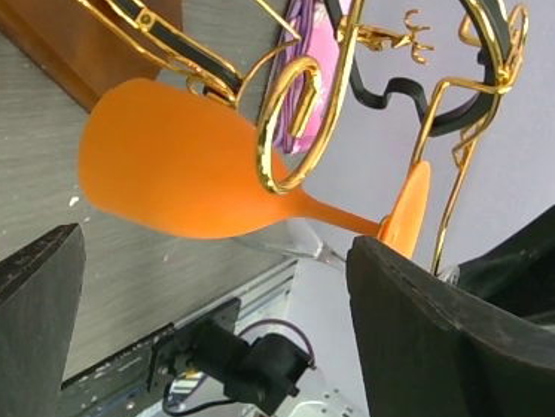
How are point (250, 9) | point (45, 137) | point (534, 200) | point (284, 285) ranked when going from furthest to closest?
point (284, 285), point (534, 200), point (250, 9), point (45, 137)

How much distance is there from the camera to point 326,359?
1055mm

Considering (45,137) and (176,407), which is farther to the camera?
(176,407)

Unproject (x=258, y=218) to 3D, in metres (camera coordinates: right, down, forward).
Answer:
(-0.011, 0.005, 0.305)

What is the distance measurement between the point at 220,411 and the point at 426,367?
938mm

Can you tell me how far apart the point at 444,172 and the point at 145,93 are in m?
0.67

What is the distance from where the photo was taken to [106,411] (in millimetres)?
643

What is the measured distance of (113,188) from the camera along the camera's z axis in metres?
0.31

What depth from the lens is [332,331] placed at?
104.2 centimetres

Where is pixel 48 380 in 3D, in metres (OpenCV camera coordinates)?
(-0.047, 0.035, 0.118)

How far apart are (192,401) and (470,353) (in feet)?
2.65

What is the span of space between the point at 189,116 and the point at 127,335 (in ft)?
1.29

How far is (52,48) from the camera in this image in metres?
0.38

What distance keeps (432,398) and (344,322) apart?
0.96 m

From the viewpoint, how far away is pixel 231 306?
842mm

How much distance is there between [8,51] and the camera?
1.196 feet

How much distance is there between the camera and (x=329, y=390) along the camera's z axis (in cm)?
71.5

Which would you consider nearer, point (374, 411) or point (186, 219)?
point (374, 411)

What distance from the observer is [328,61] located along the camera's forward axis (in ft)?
2.54

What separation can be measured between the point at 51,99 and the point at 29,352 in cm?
34.7

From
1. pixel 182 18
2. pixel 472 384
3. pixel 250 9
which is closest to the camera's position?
pixel 472 384

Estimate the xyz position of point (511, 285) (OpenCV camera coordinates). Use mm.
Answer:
(170, 55, 448)
